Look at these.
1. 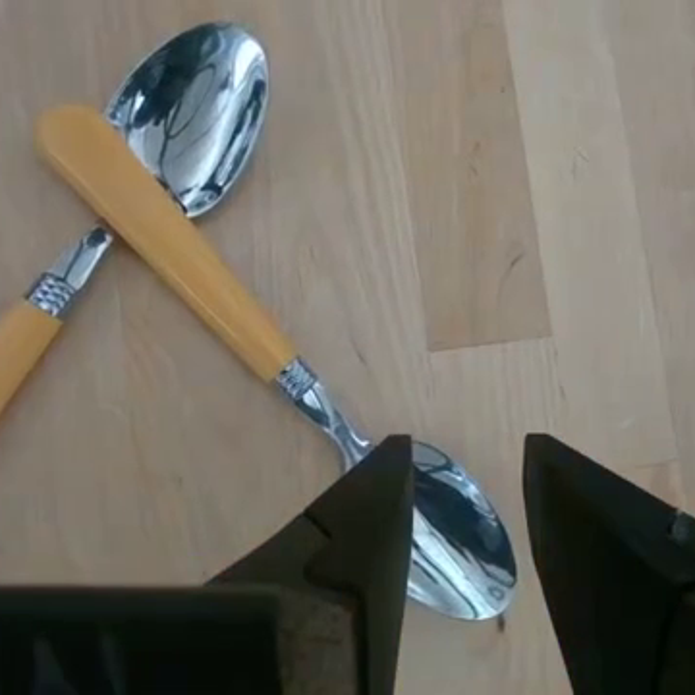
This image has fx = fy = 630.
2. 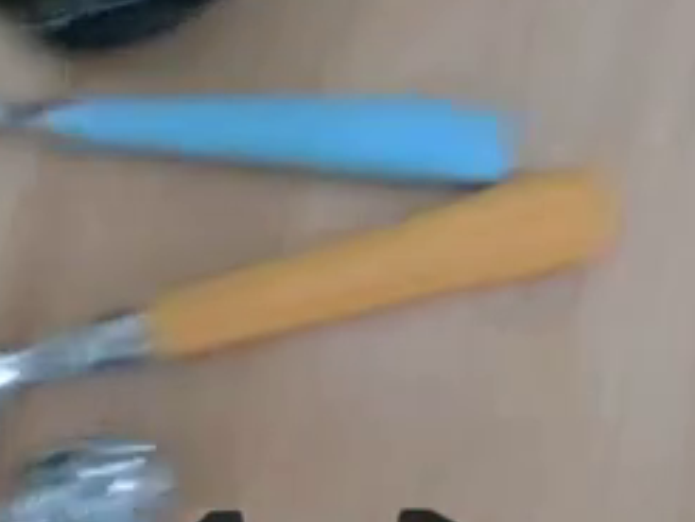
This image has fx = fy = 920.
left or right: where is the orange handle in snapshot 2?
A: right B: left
A
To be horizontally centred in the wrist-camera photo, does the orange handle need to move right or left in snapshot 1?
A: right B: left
A
